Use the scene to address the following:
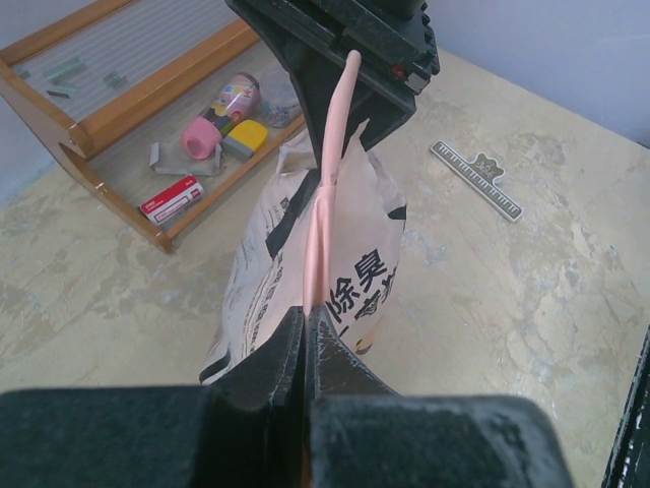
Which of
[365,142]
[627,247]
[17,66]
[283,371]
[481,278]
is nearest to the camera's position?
[283,371]

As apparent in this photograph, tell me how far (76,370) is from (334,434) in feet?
1.477

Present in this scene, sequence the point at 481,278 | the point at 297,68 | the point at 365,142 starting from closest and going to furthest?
the point at 297,68
the point at 365,142
the point at 481,278

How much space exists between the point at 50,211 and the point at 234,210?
21.8 centimetres

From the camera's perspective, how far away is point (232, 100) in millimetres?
502

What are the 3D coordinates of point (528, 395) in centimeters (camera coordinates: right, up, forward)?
(20.6, -15.4, 40.6)

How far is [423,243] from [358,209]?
285 millimetres

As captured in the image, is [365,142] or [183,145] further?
[183,145]

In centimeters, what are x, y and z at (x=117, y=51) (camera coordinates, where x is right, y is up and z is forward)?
(-20.9, 19.2, 38.3)

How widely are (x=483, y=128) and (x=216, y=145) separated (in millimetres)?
380

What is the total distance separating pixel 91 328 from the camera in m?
0.409

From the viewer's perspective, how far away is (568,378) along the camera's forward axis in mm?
417

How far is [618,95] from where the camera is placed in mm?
585

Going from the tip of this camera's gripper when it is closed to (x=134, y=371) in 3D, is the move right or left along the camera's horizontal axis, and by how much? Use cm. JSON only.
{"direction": "left", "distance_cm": 18.8}

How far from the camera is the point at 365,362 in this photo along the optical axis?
16.20 inches

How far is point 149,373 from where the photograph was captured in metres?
0.392

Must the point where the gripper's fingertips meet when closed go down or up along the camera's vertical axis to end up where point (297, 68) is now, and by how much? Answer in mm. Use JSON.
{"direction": "up", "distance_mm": 112}

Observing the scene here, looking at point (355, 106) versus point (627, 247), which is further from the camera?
point (627, 247)

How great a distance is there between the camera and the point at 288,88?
0.518 m

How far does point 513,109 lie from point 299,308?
0.591 m

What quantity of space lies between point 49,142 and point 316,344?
1.441 ft

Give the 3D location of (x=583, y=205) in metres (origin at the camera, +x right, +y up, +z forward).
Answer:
(0.339, 0.056, 0.523)

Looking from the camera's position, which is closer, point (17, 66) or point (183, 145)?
point (17, 66)

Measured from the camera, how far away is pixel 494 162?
520 millimetres

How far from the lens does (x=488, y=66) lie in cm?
66.4

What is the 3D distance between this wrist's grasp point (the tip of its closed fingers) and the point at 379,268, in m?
0.100

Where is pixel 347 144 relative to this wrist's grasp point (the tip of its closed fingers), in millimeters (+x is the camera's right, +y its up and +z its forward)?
(18, 80, 63)
